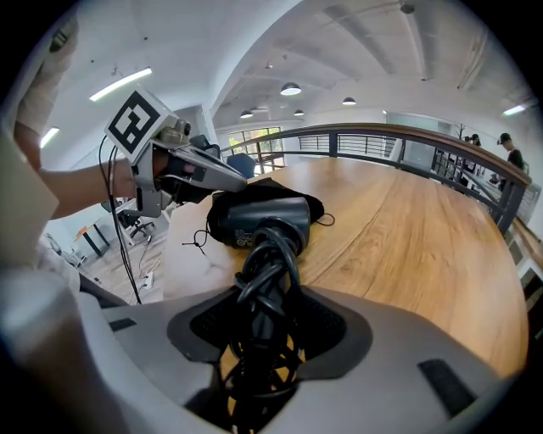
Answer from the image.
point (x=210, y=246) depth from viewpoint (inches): 9.3
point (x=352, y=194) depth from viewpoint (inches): 12.5
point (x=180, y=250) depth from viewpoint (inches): 9.4
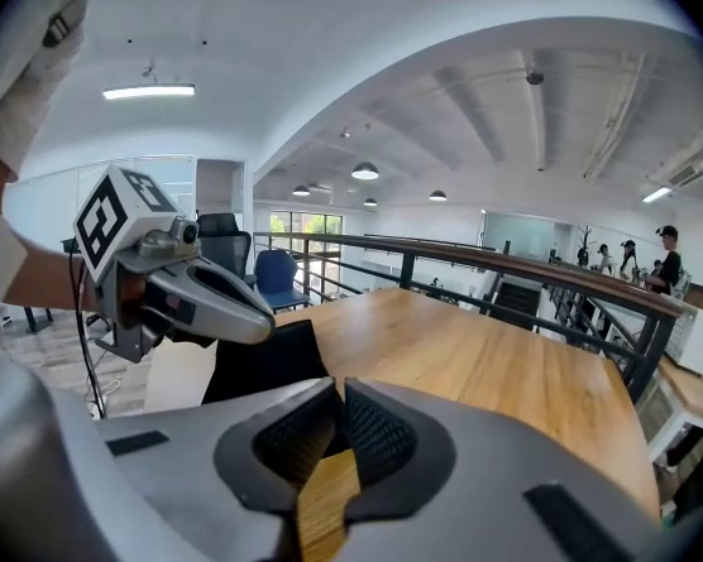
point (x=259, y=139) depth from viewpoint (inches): 110.8
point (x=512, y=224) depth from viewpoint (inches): 190.0
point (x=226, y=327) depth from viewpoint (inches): 5.0
